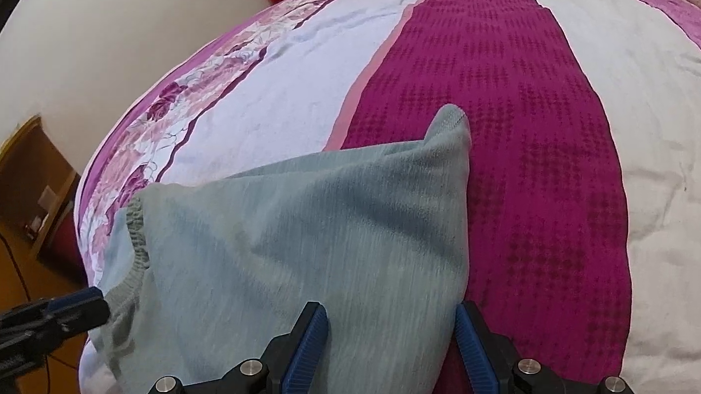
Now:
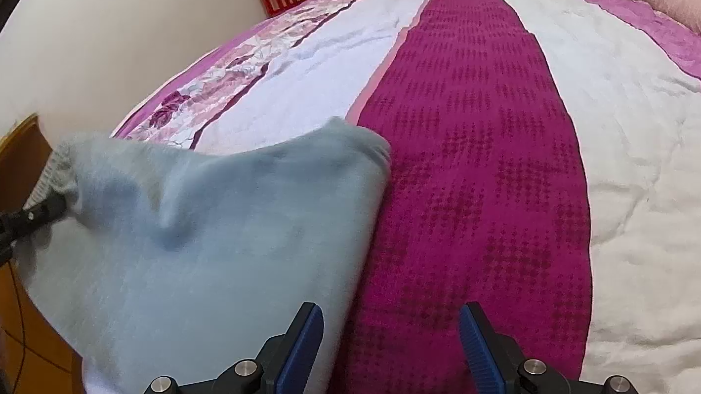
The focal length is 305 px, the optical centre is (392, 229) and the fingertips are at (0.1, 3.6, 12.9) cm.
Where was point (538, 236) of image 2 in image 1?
[570, 232]
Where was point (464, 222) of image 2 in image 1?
[484, 215]
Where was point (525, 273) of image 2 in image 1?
[556, 276]
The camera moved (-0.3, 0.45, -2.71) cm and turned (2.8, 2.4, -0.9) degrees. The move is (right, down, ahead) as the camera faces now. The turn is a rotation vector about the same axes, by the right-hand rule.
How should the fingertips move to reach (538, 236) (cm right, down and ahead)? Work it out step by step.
Same point in image 1: (570, 232)
Lens distortion: too large to triangulate
Estimated depth ≈ 15.7 cm
Right of the camera ≈ 8.2 cm
Down from the camera ≈ 0.4 cm
Offset = (right, down, depth) − fingertips = (8.2, 0.4, 15.7) − (0.1, 3.6, 12.9) = (8.1, -3.2, 2.8) cm
Would the fingertips close on that exact spot? no
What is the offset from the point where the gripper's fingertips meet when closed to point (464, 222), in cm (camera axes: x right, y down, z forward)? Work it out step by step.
Same point in image 1: (484, 215)
Lens distortion: small
Without the rotation = (484, 215) rotated by (-2.8, -2.4, 0.9) degrees = (470, 231)
Parallax in y = 231 − 222 = 9 px, too small to triangulate
Estimated depth ≈ 17.3 cm
Right of the camera = (x − centre x) × depth ÷ focal length = (464 − 392) × 17.3 ÷ 305 = 4.1 cm
Down from the camera = (y − centre y) × depth ÷ focal length = (222 − 229) × 17.3 ÷ 305 = -0.4 cm
Offset = (right, down, depth) − fingertips = (4.1, -0.4, 17.3) − (0.1, 3.6, 12.9) = (4.0, -4.0, 4.4) cm
Would the fingertips close on that exact spot? no
